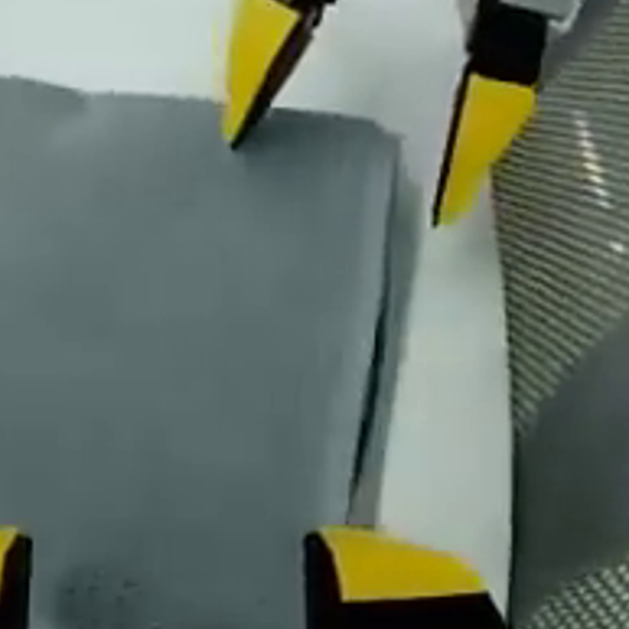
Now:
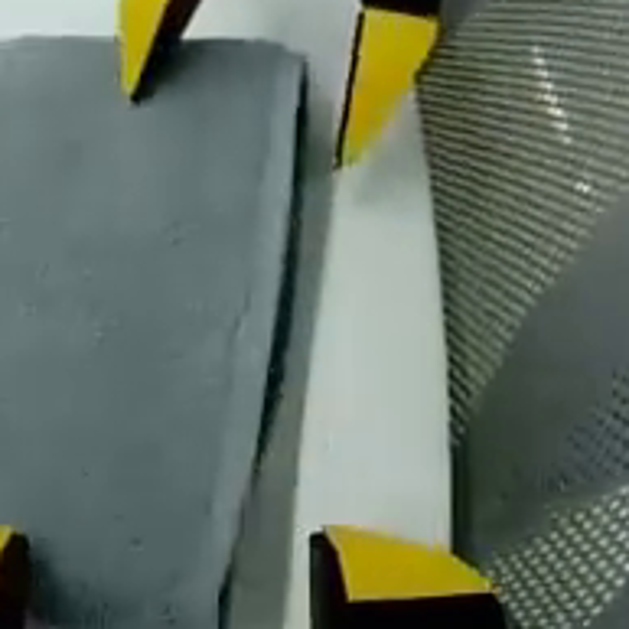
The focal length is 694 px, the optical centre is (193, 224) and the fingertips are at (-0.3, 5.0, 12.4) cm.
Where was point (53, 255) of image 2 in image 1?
[146, 306]
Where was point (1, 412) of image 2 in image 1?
[95, 452]
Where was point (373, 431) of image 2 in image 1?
[444, 487]
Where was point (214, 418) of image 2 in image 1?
[306, 468]
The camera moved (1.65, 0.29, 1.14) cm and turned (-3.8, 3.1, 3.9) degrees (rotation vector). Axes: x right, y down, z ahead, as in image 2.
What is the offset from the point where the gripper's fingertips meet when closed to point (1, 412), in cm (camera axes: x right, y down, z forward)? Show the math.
Match in image 1: (95, 452)
Lens distortion: too large to triangulate
Depth ~ 15.1 cm
Right of the camera ~ -4.4 cm
Down from the camera ~ 4.3 cm
Offset = (right, down, depth) - fingertips = (-4.4, 4.3, 15.1) - (-0.3, 5.0, 12.4) = (-4.1, -0.7, 2.7) cm
Between the fingers? no
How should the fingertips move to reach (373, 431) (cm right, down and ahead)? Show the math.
Match in image 1: (444, 487)
Lens distortion: too large to triangulate
Depth ~ 15.8 cm
Right of the camera ~ 4.3 cm
Down from the camera ~ 5.0 cm
Offset = (right, down, depth) - fingertips = (4.3, 5.0, 15.8) - (-0.3, 5.0, 12.4) = (4.6, 0.0, 3.4) cm
Between the fingers? no
